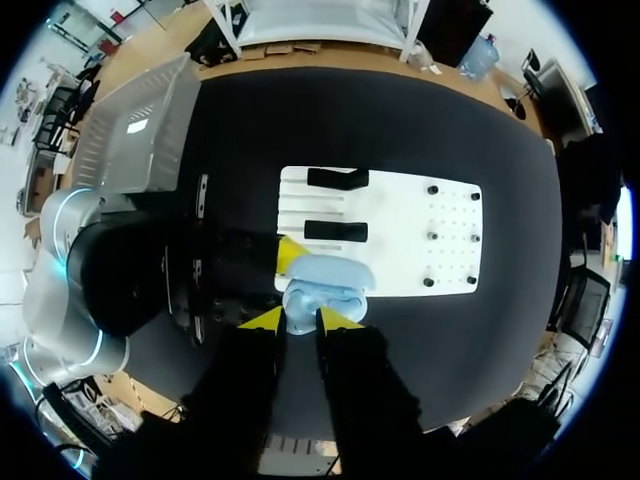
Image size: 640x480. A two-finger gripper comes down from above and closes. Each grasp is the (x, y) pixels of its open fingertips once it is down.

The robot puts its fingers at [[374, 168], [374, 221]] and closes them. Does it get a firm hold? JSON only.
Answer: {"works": false, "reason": "slips"}

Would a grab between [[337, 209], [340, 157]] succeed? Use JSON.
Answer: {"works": true}

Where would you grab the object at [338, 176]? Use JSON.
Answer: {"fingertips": [[335, 199], [336, 166]]}

